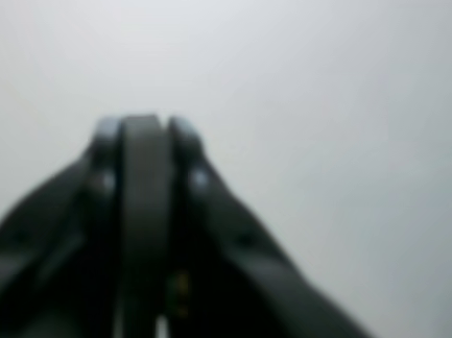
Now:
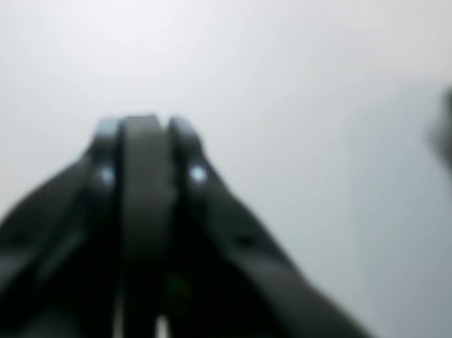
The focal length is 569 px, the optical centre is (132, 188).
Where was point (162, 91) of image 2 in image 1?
out of view
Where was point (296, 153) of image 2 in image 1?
[433, 45]
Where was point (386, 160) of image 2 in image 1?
out of view
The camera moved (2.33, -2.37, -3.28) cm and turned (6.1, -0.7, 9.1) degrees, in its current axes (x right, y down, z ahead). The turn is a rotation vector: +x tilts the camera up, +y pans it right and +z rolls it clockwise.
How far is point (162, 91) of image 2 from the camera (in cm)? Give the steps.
In image 1: out of view, so can't triangulate
Estimated depth ≈ 19.2 cm
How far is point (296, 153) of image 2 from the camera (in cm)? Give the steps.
In image 1: (433, 45)
Lens distortion: small
Corrected for the turn = (433, 45) rotated by (-6.1, 0.7, -9.1) degrees = (413, 62)
Shift in x = 413 - 296 = 117 px
Pixels from centre = 413 - 132 = 281 px
Depth = (focal length · move right - pixels from centre · move ahead) / shift = (569 · 2.33 - 281 · (-3.28)) / 117 = (1325.77 - (-921.68)) / 117 = 2247.45 / 117 = 19.2 cm
